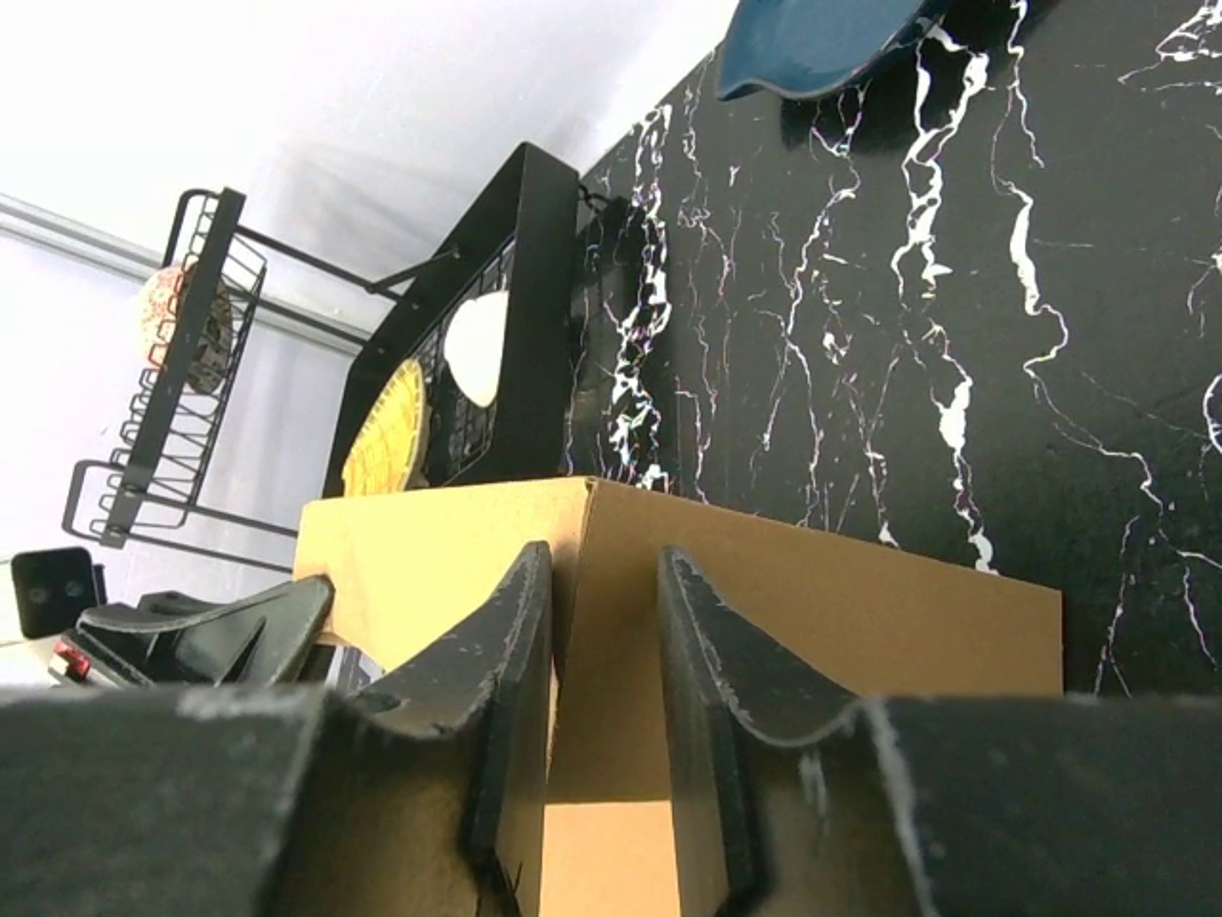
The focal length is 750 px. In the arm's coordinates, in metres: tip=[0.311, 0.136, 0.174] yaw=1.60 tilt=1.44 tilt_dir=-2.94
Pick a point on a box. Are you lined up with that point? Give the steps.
Box: pixel (888, 621)
Spot straight below the gripper: (610, 564)
Gap right in the image ≈ 0.007 m
Gap up in the image ≈ 0.000 m
Image right, in the arm's axes = (cos(yaw), sin(yaw)) = (cos(1.60), sin(1.60)) = (-0.029, 1.000)
Image up, in the arm's axes = (-sin(yaw), cos(yaw)) = (-1.000, -0.029)
Move = gap right × image right + gap up × image up = 0.007 × (-0.029, 1.000) + 0.000 × (-1.000, -0.029) = (0.000, 0.007) m
New position = tip + move = (0.311, 0.136) + (0.000, 0.007) = (0.311, 0.143) m
Length of the move = √(0.000² + 0.007²) = 0.007 m
Lined up (within 0.02 m)? 0.007 < 0.02, so yes
